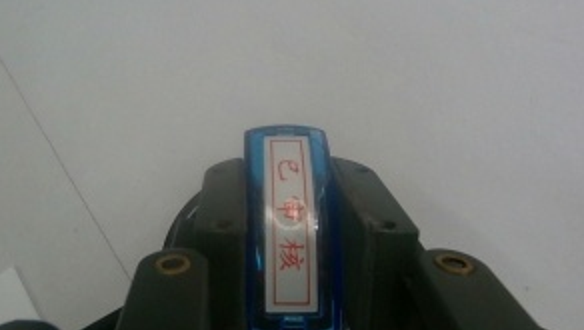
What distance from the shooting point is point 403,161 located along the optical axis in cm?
17.2

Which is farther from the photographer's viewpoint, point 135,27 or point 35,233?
point 135,27

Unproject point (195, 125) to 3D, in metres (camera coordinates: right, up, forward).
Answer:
(-0.040, 0.016, 0.176)

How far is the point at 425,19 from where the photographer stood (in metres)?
0.204

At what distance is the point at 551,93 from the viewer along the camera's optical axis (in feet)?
0.617

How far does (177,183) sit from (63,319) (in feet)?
0.204

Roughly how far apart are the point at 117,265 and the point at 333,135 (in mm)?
96

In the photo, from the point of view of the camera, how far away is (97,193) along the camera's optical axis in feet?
0.529

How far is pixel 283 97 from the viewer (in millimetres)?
183

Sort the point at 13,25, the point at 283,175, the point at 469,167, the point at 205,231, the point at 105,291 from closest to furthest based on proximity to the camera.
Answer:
1. the point at 205,231
2. the point at 283,175
3. the point at 105,291
4. the point at 469,167
5. the point at 13,25

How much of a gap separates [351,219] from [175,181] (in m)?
0.098

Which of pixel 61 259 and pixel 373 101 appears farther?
pixel 373 101

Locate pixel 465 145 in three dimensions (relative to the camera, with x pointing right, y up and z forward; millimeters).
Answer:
(66, 8, 176)

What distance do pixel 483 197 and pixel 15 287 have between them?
173 mm

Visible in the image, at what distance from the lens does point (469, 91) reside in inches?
7.38

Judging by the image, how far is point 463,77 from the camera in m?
0.191

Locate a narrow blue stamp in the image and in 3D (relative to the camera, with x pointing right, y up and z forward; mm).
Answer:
(289,233), at (-1, -14, 90)

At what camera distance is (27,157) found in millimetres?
167
